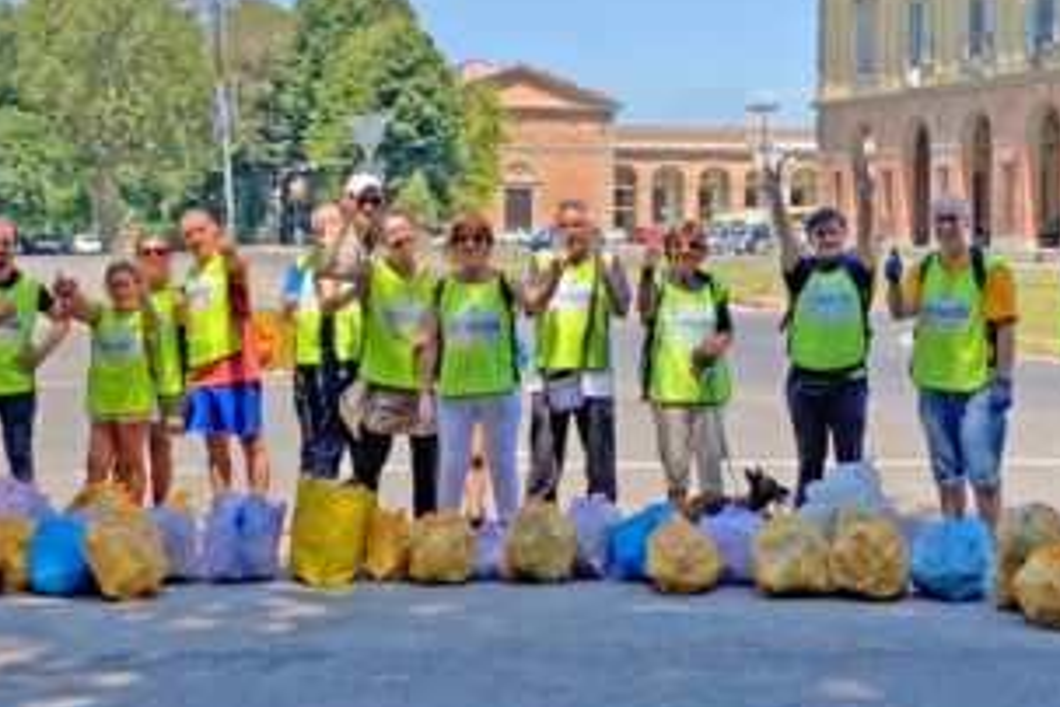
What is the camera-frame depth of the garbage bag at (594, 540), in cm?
966.4
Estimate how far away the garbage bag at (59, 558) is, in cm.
914.1
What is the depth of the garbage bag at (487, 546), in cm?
957.8
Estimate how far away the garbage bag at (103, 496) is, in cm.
986.7
